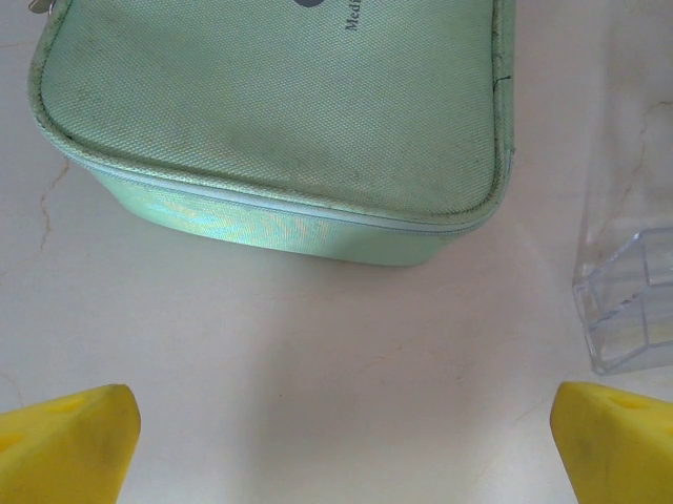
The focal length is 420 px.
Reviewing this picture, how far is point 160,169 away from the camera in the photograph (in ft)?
0.571

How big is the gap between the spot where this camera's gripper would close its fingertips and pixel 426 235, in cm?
12.1

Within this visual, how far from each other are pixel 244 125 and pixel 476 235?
0.179 meters

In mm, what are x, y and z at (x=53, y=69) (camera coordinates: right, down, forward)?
(-122, -78, 176)

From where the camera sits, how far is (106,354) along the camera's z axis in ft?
0.769

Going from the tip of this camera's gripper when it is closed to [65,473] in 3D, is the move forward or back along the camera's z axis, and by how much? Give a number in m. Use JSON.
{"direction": "back", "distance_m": 0.021}

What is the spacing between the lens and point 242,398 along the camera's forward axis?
0.784 ft

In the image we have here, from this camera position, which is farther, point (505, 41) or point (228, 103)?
point (505, 41)

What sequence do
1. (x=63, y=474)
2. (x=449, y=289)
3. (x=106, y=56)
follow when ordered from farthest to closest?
(x=449, y=289) > (x=106, y=56) > (x=63, y=474)

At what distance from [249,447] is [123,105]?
0.617 feet

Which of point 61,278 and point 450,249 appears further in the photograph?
point 450,249

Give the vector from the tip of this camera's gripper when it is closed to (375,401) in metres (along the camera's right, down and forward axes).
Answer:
(0.022, 0.056, 0.156)

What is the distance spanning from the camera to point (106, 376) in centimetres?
23.1

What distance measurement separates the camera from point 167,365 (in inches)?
9.35

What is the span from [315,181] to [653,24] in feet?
1.274

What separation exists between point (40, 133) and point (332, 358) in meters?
0.234

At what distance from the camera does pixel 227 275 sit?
0.256 m

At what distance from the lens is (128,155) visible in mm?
173

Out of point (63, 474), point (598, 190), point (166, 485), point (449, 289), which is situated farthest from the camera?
point (598, 190)

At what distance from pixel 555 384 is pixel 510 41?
0.214 metres

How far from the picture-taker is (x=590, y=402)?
0.264ft

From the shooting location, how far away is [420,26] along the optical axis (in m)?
0.213

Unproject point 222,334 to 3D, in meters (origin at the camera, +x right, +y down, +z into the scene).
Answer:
(-0.068, 0.050, 0.247)

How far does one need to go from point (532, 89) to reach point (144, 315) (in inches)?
12.98

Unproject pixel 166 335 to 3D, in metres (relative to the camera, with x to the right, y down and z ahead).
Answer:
(-0.100, 0.049, 0.242)

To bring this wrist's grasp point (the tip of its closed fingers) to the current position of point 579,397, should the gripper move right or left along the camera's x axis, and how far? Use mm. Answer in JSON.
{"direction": "right", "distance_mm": 48}
